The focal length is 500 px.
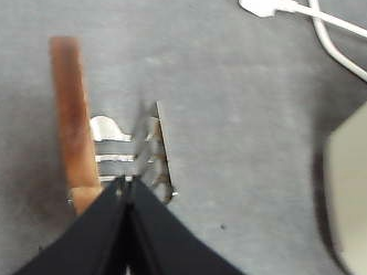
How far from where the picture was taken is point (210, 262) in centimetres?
9.0

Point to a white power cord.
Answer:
[362, 14]

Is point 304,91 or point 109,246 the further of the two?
point 304,91

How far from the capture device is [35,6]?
1.577 ft

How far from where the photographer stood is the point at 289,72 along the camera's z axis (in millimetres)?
526

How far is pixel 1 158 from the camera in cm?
40.1

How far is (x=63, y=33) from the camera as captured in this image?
47.5 centimetres

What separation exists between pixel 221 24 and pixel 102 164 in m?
0.21

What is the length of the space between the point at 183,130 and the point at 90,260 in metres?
0.38

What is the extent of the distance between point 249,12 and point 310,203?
21.7cm

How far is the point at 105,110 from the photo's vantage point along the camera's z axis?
0.45 metres

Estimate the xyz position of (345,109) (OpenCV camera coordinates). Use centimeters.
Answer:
(16.0, -3.0, 52.2)

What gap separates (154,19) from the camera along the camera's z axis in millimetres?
514

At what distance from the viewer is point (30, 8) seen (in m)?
0.48

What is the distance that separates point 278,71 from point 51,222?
10.79 inches

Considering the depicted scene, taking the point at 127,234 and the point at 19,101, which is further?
the point at 19,101

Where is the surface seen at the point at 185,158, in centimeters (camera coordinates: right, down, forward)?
(0.1, 1.8, 44.9)

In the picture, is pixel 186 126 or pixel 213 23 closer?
pixel 186 126
